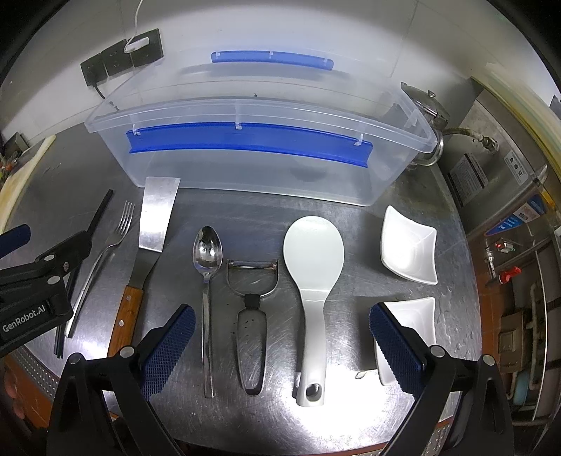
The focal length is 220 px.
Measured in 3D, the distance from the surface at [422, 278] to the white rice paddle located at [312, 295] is 0.13 meters.
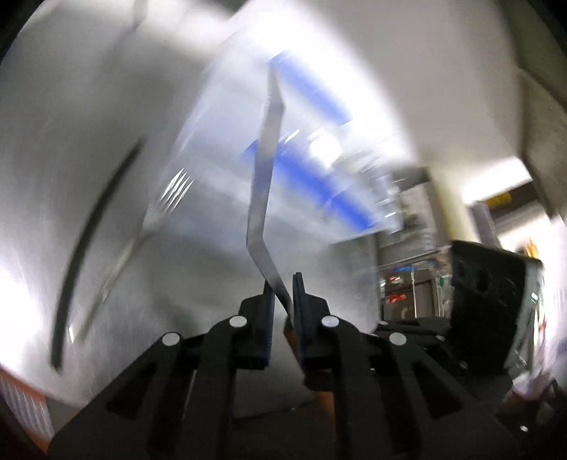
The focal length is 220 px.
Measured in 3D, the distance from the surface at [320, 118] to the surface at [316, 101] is 0.05 meters.
